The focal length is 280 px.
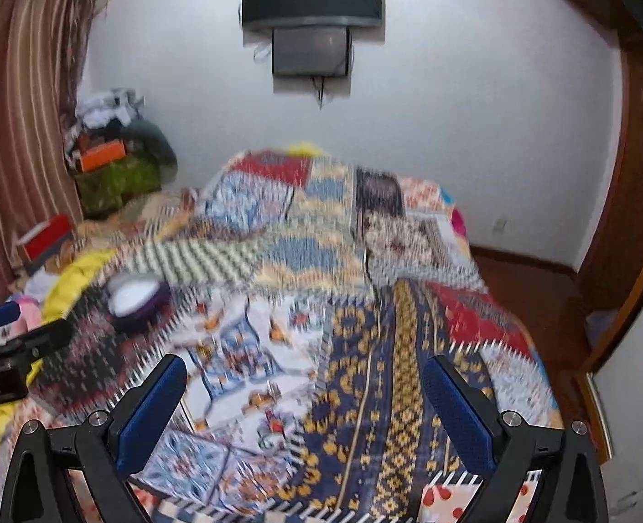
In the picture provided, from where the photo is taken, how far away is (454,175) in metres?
1.451

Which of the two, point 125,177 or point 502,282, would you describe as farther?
point 502,282

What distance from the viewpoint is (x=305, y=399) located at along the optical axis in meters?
0.256

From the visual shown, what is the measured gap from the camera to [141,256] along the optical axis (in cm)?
41.4

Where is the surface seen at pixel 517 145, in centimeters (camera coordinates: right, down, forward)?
(115.7, -69.4, 125.8)

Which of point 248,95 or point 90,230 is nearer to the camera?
point 90,230

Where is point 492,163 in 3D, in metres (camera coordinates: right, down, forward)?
(1.001, -0.584, 1.357)

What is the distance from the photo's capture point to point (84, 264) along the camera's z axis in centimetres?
45.4

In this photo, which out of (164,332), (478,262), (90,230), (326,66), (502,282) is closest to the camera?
(164,332)

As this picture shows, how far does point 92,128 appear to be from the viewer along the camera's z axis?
1.095 metres

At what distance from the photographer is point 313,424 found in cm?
20.7

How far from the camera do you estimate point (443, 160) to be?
1.418 metres

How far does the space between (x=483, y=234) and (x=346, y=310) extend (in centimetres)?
164.6

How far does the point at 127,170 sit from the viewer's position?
1325 millimetres

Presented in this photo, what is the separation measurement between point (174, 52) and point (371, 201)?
62.45 inches

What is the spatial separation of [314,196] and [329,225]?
16.0 centimetres

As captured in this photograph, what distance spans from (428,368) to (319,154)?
1.556 meters

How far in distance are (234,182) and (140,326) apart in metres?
0.523

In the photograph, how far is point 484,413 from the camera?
6.8 cm

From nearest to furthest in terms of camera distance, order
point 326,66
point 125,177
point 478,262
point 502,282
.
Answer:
point 326,66, point 125,177, point 502,282, point 478,262

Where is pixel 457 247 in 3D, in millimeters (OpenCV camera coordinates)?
(341, -40, 647)

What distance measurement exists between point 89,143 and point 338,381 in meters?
1.805
